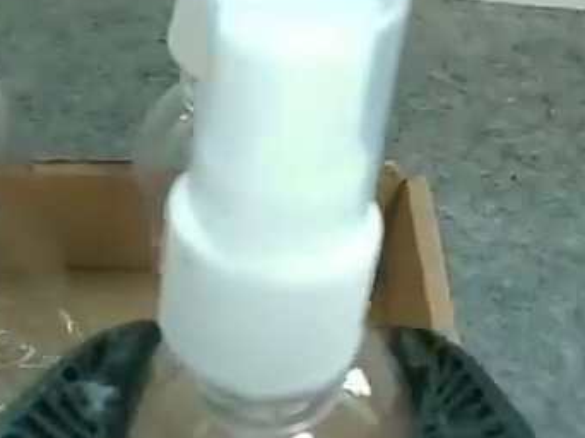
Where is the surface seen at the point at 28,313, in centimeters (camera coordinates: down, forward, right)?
(2.6, 21.5, -7.4)

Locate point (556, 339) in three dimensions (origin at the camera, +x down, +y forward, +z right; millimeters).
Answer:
(34, 219, 74)

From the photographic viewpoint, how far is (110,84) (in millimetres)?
291

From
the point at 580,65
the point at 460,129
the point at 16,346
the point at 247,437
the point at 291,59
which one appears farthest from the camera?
the point at 580,65

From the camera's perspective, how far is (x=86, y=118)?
0.911 ft

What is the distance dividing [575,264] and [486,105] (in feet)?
0.25

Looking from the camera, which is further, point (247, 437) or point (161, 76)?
point (161, 76)

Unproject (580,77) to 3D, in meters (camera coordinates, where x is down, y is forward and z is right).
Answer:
(-0.054, 0.296, 0.111)

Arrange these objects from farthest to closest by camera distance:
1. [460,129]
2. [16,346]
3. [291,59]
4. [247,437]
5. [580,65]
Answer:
[580,65], [460,129], [16,346], [247,437], [291,59]

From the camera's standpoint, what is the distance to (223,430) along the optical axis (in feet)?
0.32

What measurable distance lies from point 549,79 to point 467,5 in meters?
0.05

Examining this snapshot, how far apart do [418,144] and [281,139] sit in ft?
0.67

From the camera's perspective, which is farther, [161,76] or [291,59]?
[161,76]

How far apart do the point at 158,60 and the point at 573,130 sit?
6.23 inches

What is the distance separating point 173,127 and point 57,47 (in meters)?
0.19

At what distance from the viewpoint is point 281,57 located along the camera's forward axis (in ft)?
0.23

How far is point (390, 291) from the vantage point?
0.21 metres

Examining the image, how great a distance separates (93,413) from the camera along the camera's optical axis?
3.85 inches

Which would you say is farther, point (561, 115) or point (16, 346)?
point (561, 115)

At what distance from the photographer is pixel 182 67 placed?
0.12m

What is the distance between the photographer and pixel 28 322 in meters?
0.21

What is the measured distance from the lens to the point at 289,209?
0.248 ft
